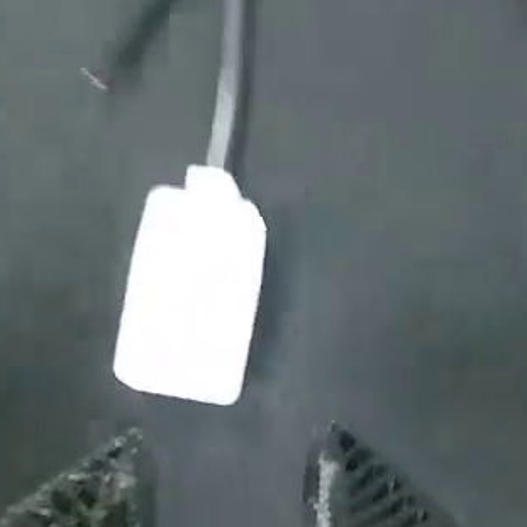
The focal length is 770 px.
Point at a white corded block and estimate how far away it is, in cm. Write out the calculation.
Location: (199, 248)
Edges: (174, 395), (215, 168)
Size in the image = √((215 - 174)² + (395 - 168)²) = 231 px
Real size ≈ 5.9 cm
Distance from the camera = focal length × real size / size in the image = 770 × 5.9 / 231 = 19.7 cm
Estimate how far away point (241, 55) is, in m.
0.205
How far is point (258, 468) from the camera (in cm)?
21.3
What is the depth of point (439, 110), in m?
0.207
